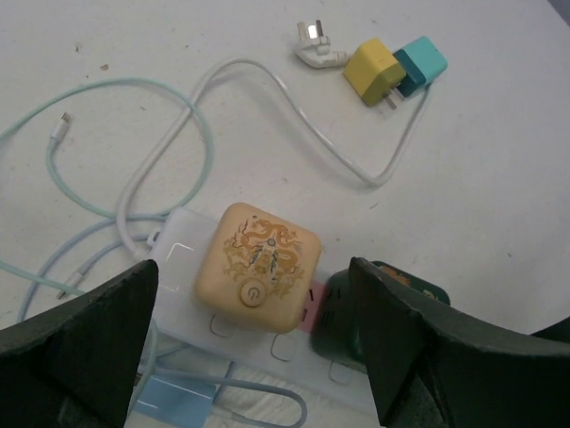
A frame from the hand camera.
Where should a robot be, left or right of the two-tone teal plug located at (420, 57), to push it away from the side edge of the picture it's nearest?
right
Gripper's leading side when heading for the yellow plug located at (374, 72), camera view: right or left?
right
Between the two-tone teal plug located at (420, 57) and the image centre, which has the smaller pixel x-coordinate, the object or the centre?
the centre
